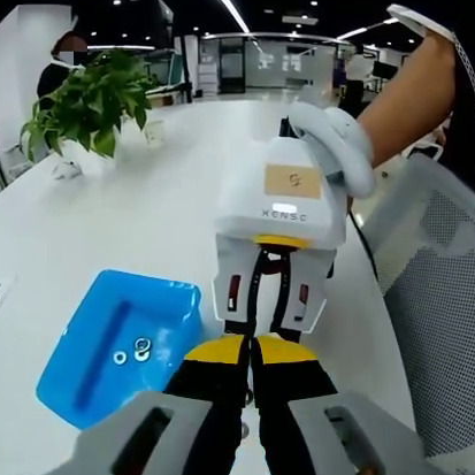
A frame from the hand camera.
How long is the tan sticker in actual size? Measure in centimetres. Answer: 2.6
